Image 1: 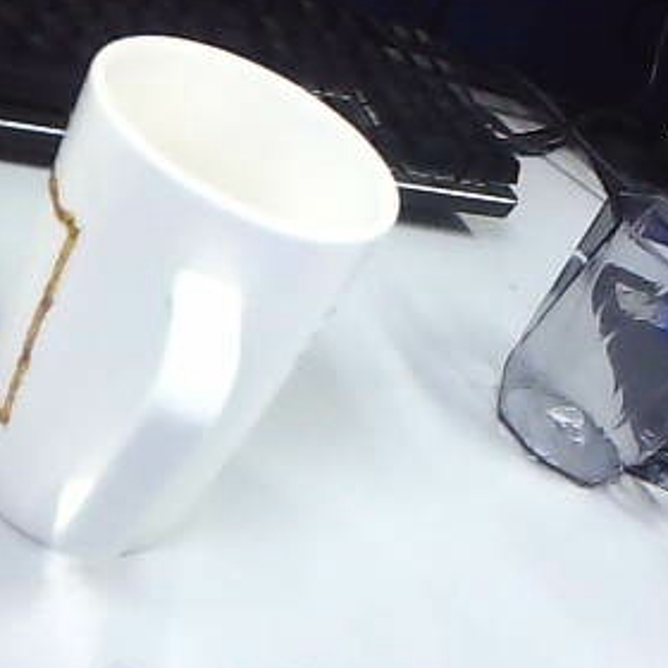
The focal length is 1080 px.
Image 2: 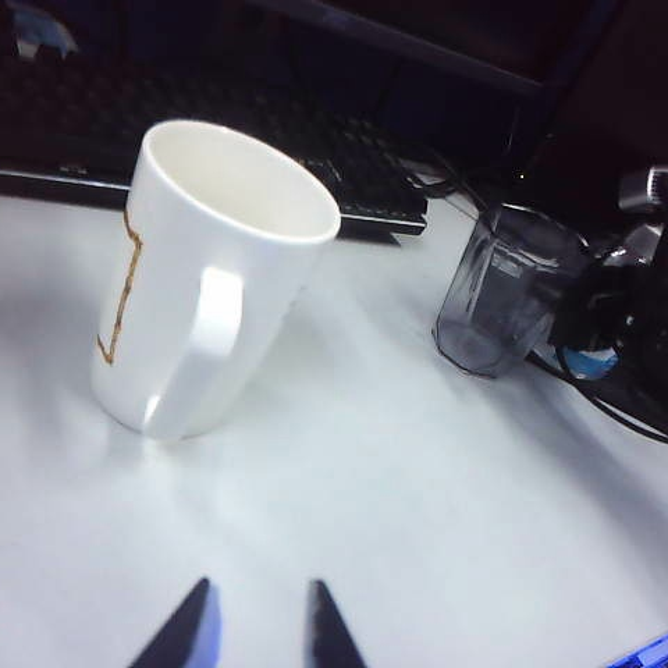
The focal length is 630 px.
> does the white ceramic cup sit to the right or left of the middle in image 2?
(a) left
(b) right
a
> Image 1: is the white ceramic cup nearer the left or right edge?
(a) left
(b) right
a
